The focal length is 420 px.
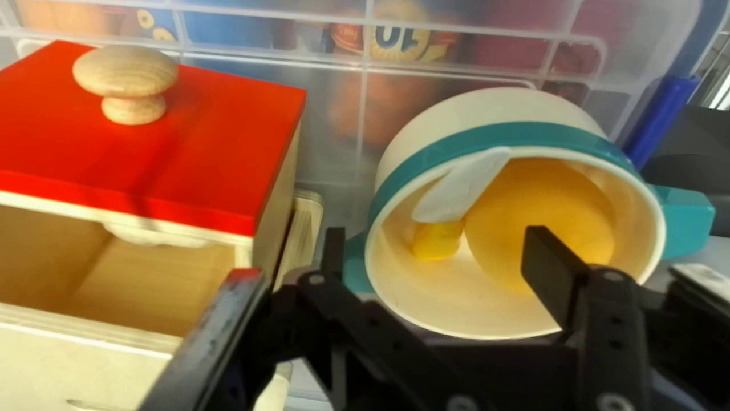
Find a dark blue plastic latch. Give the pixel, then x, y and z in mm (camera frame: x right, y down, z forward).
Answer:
(662, 116), at (141, -42, 198)

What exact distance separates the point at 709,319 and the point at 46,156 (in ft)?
0.622

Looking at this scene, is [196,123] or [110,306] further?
[110,306]

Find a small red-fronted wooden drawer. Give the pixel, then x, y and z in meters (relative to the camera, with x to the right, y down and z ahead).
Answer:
(194, 148), at (-0.059, -0.020, 0.147)

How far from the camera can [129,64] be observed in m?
0.138

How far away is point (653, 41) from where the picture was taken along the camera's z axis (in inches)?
7.10

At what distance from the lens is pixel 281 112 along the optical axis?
6.83 inches

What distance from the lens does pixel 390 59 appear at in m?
0.194

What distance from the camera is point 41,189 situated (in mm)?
124

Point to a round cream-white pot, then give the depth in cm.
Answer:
(501, 106), 16.9 cm

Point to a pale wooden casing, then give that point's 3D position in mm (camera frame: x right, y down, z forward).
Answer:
[69,366], at (-122, 67, 174)

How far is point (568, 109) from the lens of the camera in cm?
17.1

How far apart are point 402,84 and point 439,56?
0.021 metres

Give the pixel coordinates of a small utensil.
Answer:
(451,205)

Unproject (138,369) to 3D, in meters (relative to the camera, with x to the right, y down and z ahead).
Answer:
(-0.091, 0.066, 0.169)

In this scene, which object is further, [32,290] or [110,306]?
[110,306]

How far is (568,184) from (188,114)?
6.24 inches

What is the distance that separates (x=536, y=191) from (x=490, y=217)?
0.023 metres

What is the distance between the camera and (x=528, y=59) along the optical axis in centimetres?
18.9

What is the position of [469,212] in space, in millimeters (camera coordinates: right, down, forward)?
(51, 3, 200)

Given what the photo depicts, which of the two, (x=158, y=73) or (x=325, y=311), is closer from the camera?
(x=325, y=311)

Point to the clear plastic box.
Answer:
[330,162]

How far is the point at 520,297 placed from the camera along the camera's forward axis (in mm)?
227
